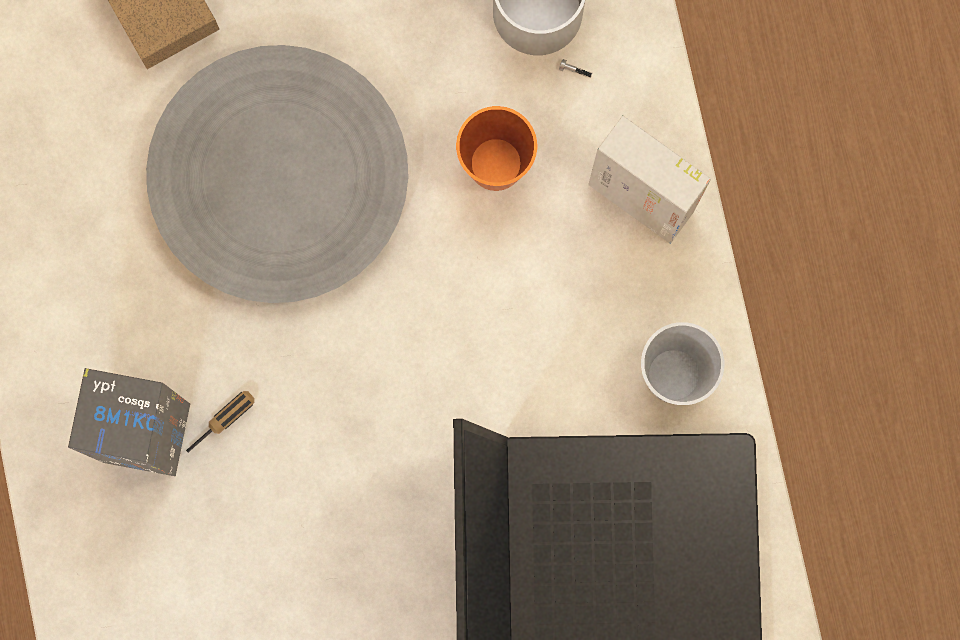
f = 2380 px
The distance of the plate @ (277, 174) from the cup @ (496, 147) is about 0.7 feet.
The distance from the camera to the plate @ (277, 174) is 7.4 feet.
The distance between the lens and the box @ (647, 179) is 6.9 feet.
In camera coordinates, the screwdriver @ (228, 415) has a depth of 7.3 feet.
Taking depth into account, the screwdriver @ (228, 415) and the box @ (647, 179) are 1.5 feet apart.
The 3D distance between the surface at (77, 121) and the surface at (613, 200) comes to 1.7 feet.
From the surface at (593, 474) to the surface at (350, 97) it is 1.4 feet.
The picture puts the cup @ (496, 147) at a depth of 7.4 feet.
